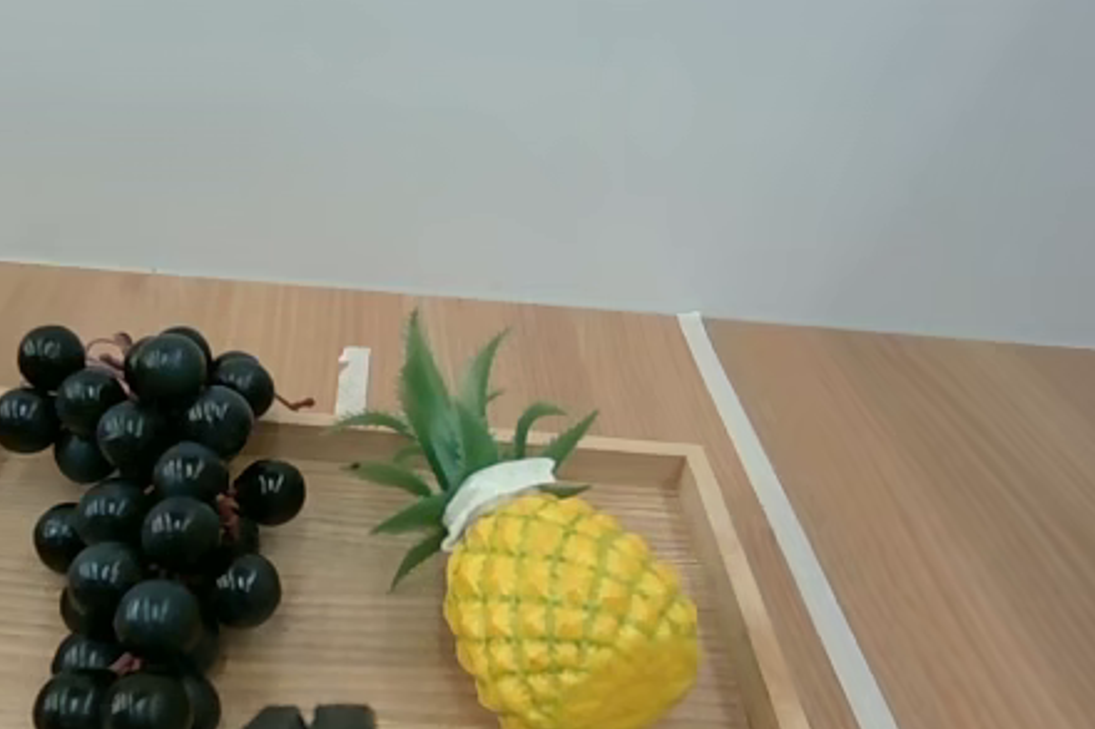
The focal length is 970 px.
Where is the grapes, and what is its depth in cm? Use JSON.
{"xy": [148, 536], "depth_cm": 24.9}
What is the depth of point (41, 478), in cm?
32.6
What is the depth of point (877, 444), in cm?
40.7
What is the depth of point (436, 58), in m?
0.413
